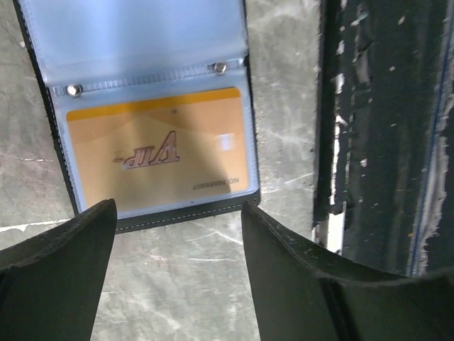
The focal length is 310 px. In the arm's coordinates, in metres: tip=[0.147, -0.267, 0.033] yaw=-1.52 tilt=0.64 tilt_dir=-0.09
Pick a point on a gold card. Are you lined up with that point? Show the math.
Gold card: pixel (161, 155)
Going straight down, the gripper lands at: (176, 198)
Error right in the image ≈ -0.008 m
Error up in the image ≈ 0.023 m
Image right, in the arm's axes = (cos(yaw), sin(yaw)) = (cos(-1.52), sin(-1.52)) = (0.051, -0.999)
Image up, in the arm's axes = (-sin(yaw), cos(yaw)) = (0.999, 0.051)
Move = error right * image right + error up * image up = -0.008 * (0.051, -0.999) + 0.023 * (0.999, 0.051) = (0.023, 0.009) m
Goal = tip + move = (0.147, -0.267) + (0.023, 0.009) = (0.170, -0.258) m
Length of the move = sqrt(0.023^2 + 0.009^2) = 0.025 m
Lined up (within 0.02 m)? 0.025 >= 0.02, so no
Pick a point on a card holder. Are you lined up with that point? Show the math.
Card holder: pixel (144, 82)
Going straight down, the gripper lands at: (176, 198)
Error right in the image ≈ -0.016 m
Error up in the image ≈ 0.059 m
Image right, in the arm's axes = (cos(yaw), sin(yaw)) = (cos(-1.52), sin(-1.52)) = (0.051, -0.999)
Image up, in the arm's axes = (-sin(yaw), cos(yaw)) = (0.999, 0.051)
Move = error right * image right + error up * image up = -0.016 * (0.051, -0.999) + 0.059 * (0.999, 0.051) = (0.058, 0.019) m
Goal = tip + move = (0.147, -0.267) + (0.058, 0.019) = (0.205, -0.248) m
Length of the move = sqrt(0.058^2 + 0.019^2) = 0.061 m
Lined up (within 0.02 m)? 0.061 >= 0.02, so no
